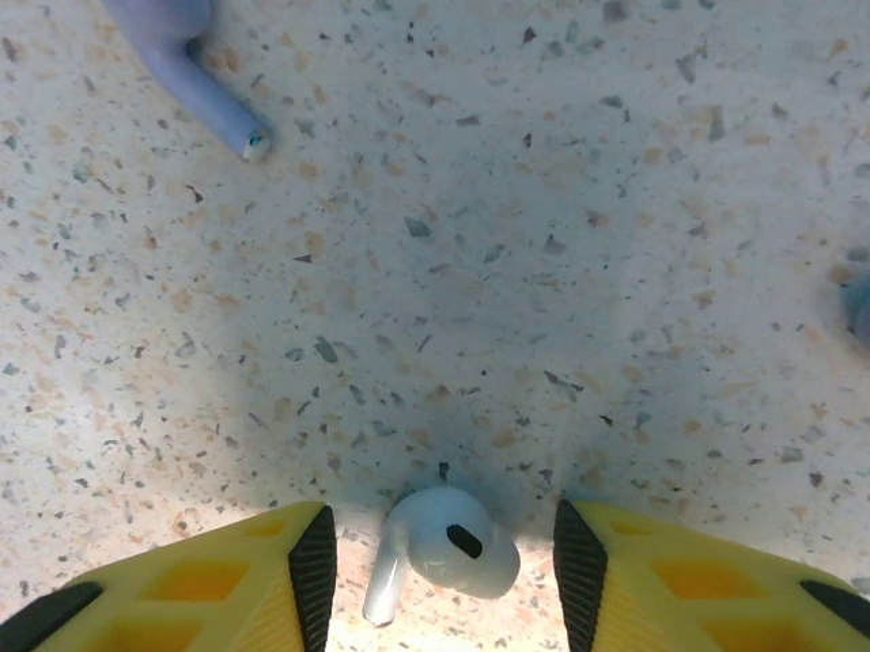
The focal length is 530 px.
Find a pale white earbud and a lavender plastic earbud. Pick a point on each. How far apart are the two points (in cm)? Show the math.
Pale white earbud: at (439, 533), depth ≈ 8.3 cm
Lavender plastic earbud: at (161, 27), depth ≈ 7.3 cm
Offset across the image ≈ 8.4 cm
Depth offset = 8.3 - 7.3 = 1.0 cm
Straight-line distance = √(offset across the image² + depth offset²) = √(8.4² + 1.0²) = 8.5 cm
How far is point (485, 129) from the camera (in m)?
0.08
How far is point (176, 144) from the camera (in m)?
0.09
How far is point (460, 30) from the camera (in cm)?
7.6
